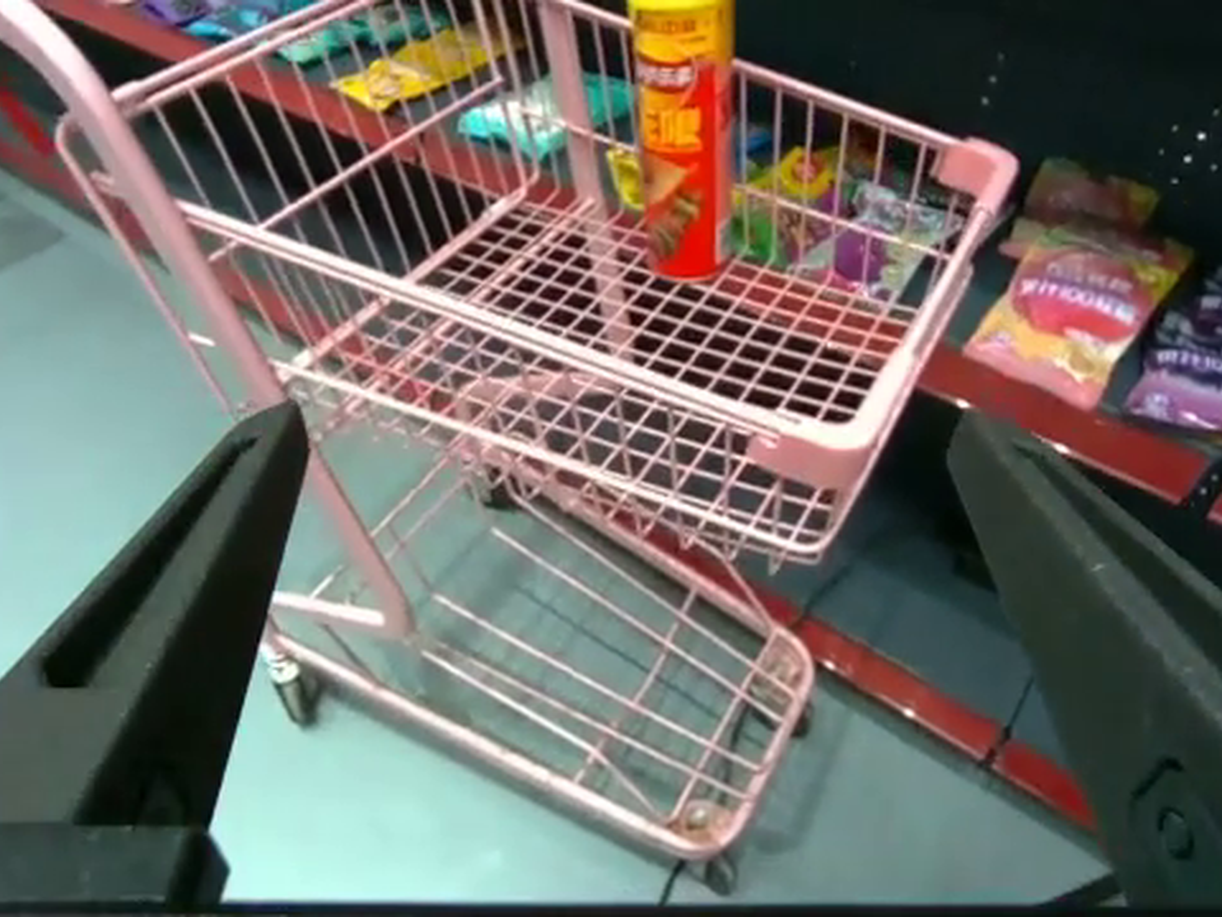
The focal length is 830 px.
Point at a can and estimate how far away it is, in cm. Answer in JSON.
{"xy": [670, 182], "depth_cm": 59.4}
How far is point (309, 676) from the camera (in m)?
1.07
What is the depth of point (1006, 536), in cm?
11.6
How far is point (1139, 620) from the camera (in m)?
0.09
